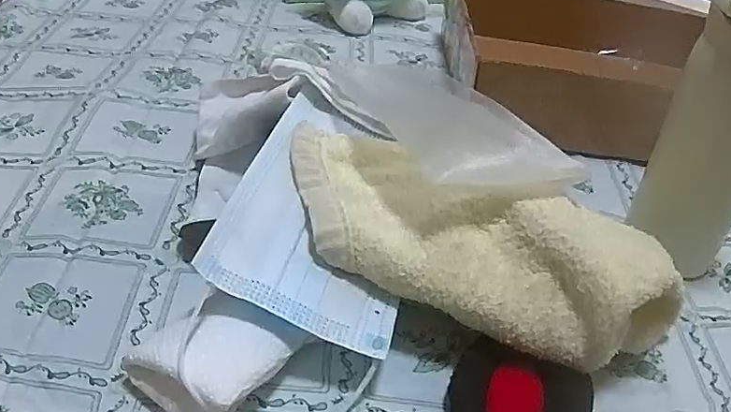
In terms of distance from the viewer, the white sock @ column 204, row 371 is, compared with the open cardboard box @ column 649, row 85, closer.
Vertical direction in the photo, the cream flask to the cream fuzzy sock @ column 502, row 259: down.
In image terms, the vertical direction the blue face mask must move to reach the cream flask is up.
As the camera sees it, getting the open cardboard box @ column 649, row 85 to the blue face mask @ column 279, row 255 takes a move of 253 mm left, 129 mm down and 123 mm back.
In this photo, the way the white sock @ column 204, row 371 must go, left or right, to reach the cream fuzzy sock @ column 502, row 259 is right.
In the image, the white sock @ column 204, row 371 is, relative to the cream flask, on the left.
